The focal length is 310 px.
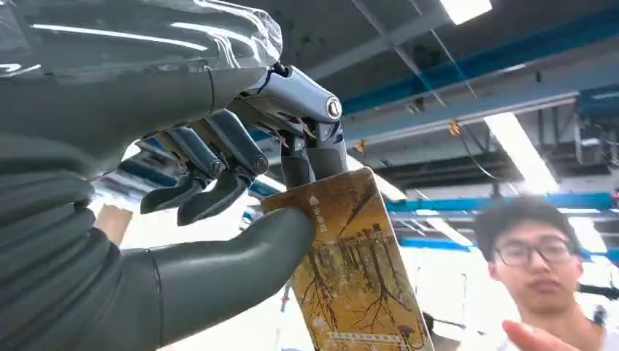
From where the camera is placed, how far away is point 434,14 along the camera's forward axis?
6.161 feet

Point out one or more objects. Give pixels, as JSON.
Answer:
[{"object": "brown card", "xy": [350, 270]}]

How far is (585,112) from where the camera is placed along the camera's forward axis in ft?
4.773
